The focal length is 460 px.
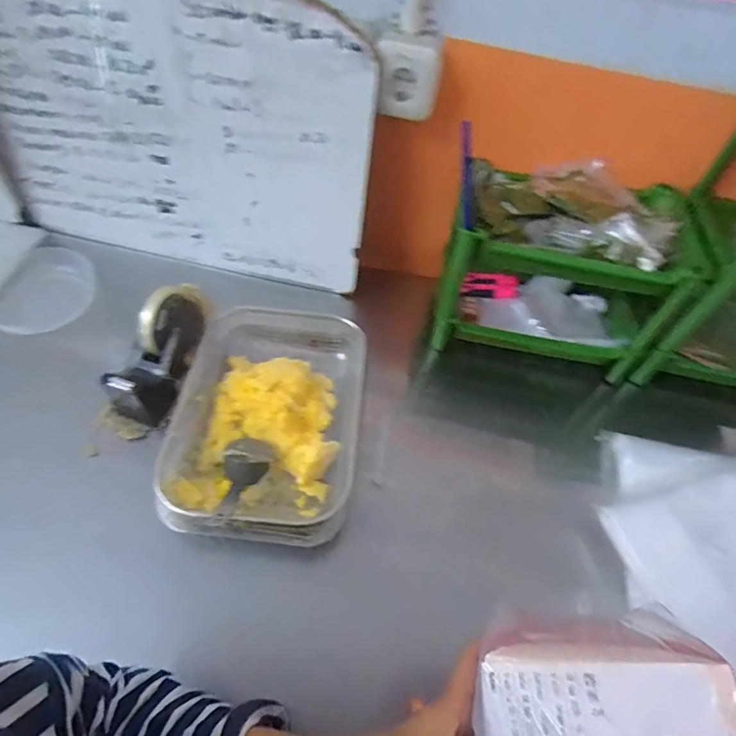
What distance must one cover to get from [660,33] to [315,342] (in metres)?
0.569

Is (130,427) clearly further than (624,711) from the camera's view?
Yes

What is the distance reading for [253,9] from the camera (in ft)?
1.641

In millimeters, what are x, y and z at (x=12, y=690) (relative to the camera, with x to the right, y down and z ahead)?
(-204, 185, 265)

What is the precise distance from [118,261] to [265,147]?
34.3 cm

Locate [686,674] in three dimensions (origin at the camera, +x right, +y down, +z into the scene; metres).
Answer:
(0.143, 0.138, 0.207)

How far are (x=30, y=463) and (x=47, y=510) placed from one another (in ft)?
0.286

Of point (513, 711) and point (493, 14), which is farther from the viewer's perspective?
point (493, 14)

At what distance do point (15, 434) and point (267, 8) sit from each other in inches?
28.88

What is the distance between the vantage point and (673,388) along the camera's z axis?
0.692 meters

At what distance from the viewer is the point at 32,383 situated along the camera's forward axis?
0.715 m

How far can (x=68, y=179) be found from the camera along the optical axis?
75.9 centimetres

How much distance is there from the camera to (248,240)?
72.6cm

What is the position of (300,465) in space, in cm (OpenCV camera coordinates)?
(-7.8, 11.2, 53.1)

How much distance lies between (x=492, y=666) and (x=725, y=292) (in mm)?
528

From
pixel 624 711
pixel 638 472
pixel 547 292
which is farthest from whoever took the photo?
pixel 547 292

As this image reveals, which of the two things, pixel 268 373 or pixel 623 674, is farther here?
pixel 268 373

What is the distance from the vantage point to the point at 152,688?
1.111 ft

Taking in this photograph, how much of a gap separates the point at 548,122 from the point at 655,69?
13.2cm

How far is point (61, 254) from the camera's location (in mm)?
735

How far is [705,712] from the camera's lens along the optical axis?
0.200 metres

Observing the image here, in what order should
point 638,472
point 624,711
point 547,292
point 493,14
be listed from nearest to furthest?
point 624,711, point 493,14, point 638,472, point 547,292

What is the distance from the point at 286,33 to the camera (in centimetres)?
51.9
